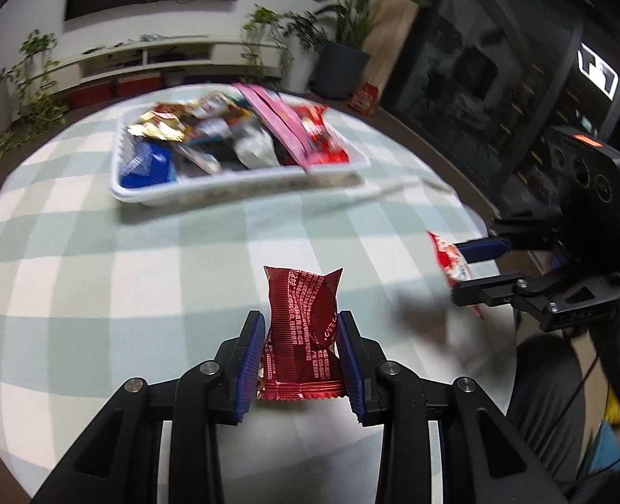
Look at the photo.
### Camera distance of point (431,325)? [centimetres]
The depth is 20.1 centimetres.

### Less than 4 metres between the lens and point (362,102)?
Yep

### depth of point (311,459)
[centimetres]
Point (311,459) sits about 11.2 centimetres away.

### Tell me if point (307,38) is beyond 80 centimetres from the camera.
Yep

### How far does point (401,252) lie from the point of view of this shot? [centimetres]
About 24.9 centimetres from the camera.

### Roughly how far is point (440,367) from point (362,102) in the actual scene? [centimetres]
approx 227.3 centimetres

